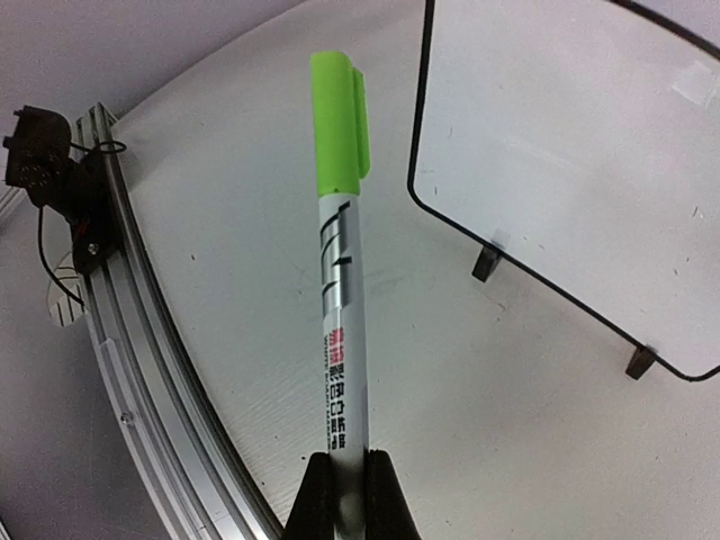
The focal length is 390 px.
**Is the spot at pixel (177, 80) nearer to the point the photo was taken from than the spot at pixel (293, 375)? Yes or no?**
No.

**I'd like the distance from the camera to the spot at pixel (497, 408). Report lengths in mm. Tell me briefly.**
Around 269 mm.

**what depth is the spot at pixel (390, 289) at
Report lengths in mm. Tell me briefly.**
About 321 mm.

